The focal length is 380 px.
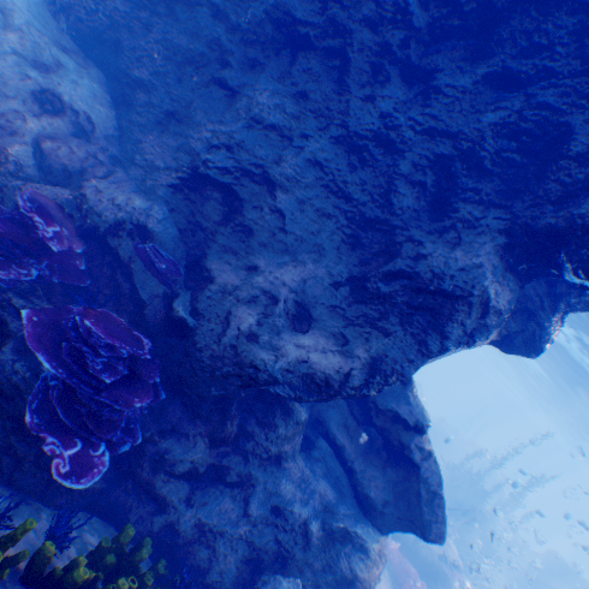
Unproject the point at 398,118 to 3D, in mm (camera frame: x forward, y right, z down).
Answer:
(6401, 1648, -2767)

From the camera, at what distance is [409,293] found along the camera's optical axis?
227 inches

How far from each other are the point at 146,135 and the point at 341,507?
26.1ft

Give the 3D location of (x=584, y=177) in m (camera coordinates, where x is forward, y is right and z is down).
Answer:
(5.27, 3.84, -1.53)

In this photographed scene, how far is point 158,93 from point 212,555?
8.19m

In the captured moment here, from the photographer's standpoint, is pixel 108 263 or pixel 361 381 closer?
pixel 361 381

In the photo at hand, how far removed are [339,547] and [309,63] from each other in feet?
26.9

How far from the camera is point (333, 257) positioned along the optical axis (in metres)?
6.50

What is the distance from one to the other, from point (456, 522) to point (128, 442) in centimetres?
2696

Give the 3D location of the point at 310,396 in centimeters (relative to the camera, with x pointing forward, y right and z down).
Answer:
(550, 23, 150)

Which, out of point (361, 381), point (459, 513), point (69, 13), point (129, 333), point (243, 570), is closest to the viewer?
point (129, 333)

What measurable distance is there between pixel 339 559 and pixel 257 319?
4.53m

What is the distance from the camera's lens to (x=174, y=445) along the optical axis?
229 inches

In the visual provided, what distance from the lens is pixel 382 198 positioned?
6420mm

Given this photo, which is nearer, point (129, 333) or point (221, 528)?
point (129, 333)

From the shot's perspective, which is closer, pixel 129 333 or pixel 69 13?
pixel 129 333

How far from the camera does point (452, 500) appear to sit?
24.8 meters

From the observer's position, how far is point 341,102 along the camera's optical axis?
646cm

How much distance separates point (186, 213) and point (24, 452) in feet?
14.2

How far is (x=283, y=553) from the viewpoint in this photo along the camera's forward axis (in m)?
6.13

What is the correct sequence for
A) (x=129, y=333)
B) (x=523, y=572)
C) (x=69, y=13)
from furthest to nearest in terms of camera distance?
(x=523, y=572)
(x=69, y=13)
(x=129, y=333)

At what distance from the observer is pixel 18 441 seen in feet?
15.5

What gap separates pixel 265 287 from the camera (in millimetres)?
6015
